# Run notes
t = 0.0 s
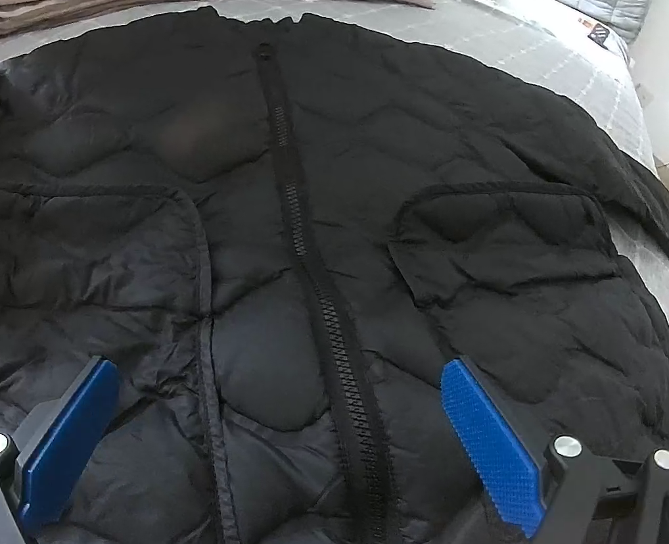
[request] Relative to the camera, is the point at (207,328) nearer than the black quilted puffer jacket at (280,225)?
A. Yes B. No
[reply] A
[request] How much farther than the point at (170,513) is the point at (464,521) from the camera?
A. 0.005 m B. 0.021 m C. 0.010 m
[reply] B
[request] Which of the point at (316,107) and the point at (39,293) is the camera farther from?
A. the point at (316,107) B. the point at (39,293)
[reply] A
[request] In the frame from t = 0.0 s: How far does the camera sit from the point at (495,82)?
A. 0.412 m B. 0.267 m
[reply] A
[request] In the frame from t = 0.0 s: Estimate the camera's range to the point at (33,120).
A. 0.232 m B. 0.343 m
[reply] A
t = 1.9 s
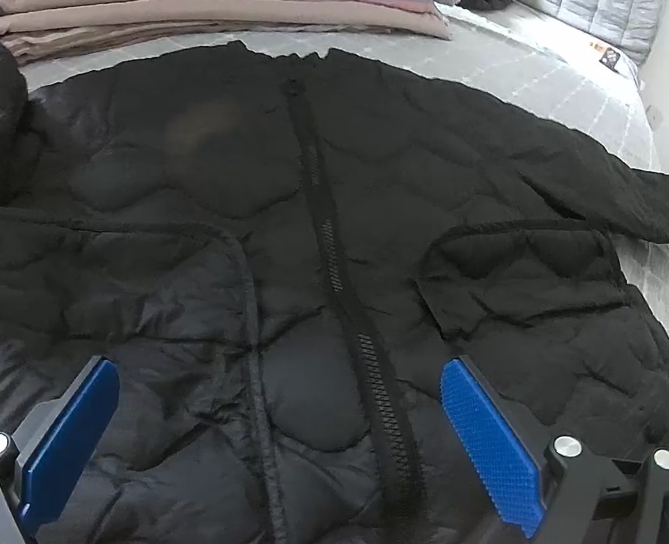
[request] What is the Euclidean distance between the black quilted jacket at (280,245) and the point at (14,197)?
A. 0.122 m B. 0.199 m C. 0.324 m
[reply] B
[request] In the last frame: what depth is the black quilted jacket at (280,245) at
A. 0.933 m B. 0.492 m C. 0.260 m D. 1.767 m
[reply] C
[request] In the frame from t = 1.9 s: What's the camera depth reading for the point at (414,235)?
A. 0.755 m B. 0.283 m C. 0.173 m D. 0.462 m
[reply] B
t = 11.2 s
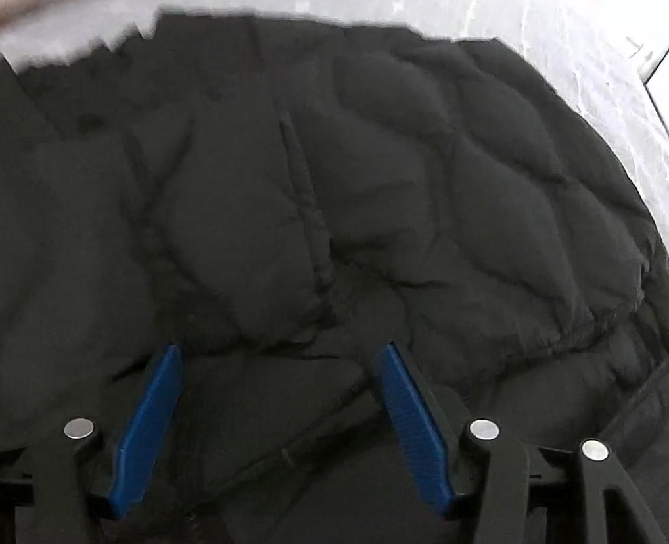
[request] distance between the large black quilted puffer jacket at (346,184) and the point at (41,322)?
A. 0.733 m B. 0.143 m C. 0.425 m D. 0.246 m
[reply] B
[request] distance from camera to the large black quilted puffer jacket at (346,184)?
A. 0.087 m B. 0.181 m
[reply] B
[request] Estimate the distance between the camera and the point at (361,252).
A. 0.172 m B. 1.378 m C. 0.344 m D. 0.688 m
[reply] A
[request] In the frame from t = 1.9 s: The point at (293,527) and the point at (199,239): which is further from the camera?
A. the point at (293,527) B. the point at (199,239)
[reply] B
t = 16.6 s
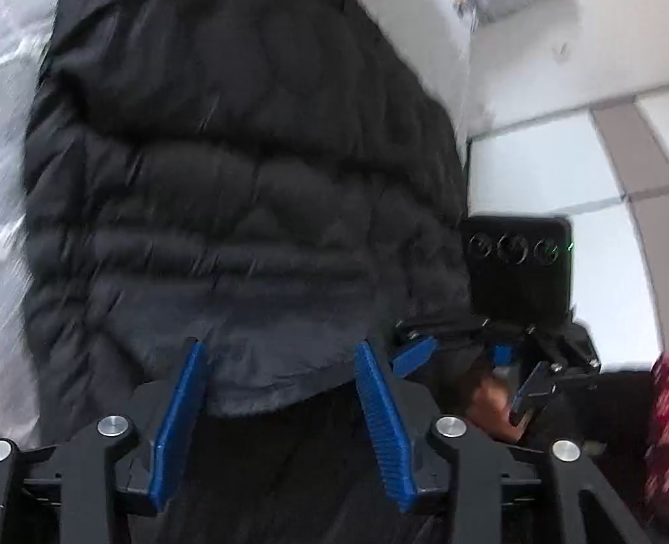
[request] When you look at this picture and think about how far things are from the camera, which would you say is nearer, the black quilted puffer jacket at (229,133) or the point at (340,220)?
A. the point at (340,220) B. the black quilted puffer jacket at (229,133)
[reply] B
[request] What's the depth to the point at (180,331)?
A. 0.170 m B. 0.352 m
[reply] A
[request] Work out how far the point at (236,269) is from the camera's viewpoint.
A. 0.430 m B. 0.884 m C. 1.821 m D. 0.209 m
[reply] D
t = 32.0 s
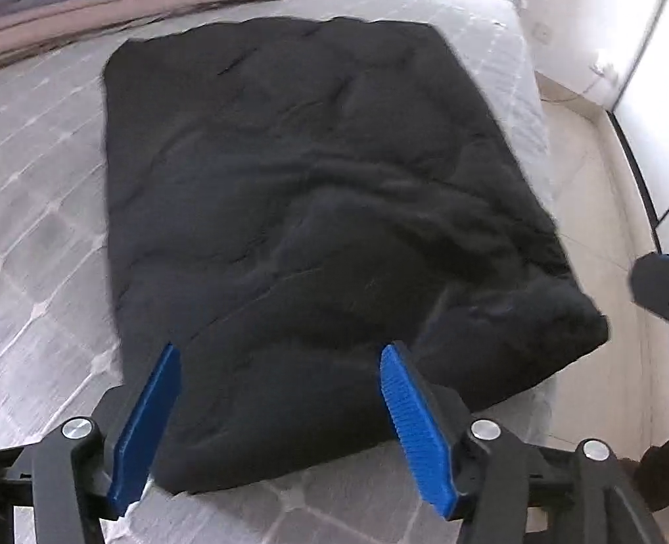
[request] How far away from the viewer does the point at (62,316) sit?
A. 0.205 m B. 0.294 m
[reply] A
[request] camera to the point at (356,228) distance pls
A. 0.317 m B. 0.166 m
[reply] B
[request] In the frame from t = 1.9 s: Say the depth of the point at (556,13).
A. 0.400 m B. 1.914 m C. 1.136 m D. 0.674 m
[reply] C
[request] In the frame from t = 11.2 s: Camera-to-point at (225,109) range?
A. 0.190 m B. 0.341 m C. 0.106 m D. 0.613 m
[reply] A
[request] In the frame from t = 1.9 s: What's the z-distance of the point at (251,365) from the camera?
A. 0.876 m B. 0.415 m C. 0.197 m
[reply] C
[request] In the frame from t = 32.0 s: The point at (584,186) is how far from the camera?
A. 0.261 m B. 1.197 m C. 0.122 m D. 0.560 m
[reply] B
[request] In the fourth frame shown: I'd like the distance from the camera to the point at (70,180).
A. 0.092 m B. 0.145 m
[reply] B
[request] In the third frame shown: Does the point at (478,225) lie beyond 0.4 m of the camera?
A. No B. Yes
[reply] A
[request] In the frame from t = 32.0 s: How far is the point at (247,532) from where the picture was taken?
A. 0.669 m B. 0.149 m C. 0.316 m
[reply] B
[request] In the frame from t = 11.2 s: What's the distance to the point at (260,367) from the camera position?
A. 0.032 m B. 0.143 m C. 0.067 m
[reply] B
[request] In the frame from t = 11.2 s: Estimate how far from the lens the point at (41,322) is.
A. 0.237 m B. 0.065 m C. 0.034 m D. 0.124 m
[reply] D
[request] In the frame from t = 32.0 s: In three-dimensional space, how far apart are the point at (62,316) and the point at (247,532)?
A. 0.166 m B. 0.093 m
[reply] A
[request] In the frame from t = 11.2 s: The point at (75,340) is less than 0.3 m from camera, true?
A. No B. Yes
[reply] B
